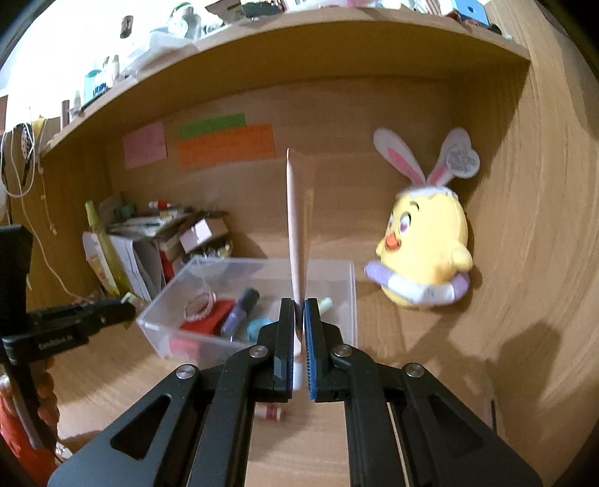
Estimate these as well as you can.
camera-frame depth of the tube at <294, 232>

108mm

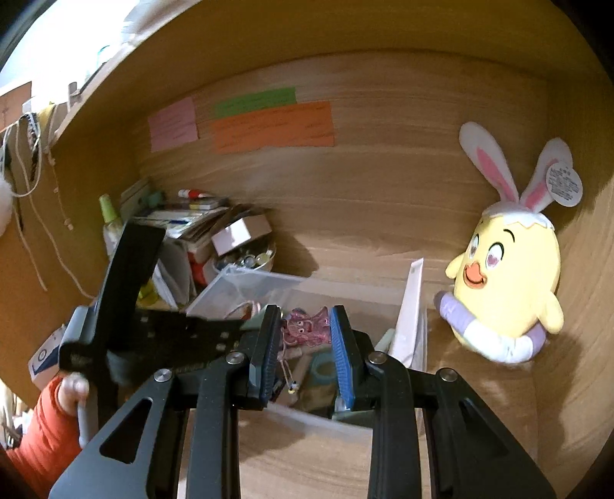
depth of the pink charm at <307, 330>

122mm

